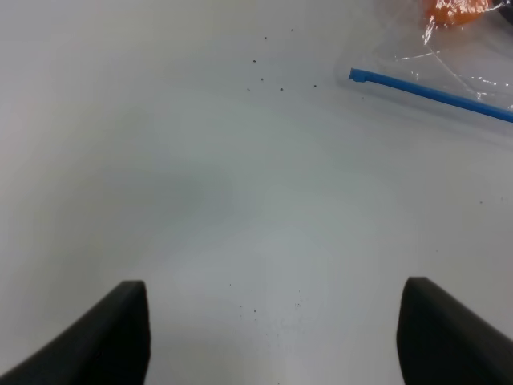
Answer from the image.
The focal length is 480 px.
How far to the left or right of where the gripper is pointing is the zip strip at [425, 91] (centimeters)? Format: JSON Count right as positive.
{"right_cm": 15.5}

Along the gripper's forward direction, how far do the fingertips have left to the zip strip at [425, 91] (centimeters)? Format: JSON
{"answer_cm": 36.4}

